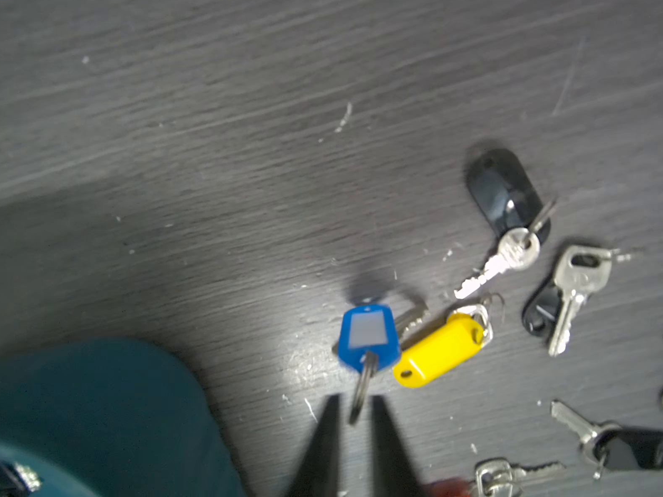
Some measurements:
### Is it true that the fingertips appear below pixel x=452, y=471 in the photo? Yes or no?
No.

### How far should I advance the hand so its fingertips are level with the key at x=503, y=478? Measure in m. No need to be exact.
0.03

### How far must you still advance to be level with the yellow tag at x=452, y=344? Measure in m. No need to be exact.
0.04

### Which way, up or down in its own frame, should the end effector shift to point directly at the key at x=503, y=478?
down

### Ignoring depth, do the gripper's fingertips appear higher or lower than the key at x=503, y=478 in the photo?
Higher.

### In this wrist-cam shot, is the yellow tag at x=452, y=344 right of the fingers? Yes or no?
Yes.

